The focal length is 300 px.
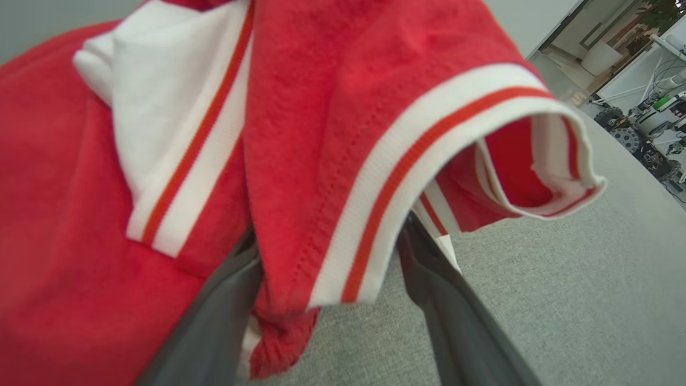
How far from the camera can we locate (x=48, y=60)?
0.10m

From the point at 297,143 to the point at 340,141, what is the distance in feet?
0.05

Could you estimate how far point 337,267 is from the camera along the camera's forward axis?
0.07 m

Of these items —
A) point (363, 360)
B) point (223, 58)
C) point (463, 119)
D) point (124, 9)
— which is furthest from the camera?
point (124, 9)

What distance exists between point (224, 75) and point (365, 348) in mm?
127

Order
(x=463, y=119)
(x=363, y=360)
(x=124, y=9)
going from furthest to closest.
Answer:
(x=124, y=9) → (x=363, y=360) → (x=463, y=119)

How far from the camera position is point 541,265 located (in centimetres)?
23.0

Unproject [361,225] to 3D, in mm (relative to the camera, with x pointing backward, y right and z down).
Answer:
(-71, 4, 8)

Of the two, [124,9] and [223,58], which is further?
[124,9]

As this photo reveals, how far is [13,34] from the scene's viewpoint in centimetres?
38.3

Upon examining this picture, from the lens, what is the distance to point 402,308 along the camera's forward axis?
0.15m

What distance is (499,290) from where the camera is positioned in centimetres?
19.3

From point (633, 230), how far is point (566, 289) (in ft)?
0.66

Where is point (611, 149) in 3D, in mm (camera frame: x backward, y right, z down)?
(-516, 461, -74)

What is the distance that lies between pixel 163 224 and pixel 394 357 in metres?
0.12

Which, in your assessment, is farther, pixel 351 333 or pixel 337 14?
pixel 351 333

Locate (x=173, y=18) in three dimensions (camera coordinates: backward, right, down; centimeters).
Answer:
(-9.3, -5.6, -5.8)

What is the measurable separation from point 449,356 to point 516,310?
0.15 meters

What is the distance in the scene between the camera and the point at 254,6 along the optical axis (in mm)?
89

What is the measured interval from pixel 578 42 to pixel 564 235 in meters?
4.54

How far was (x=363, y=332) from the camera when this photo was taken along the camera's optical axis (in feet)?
0.46

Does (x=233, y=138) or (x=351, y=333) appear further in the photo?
(x=351, y=333)

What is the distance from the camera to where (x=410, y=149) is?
65 millimetres
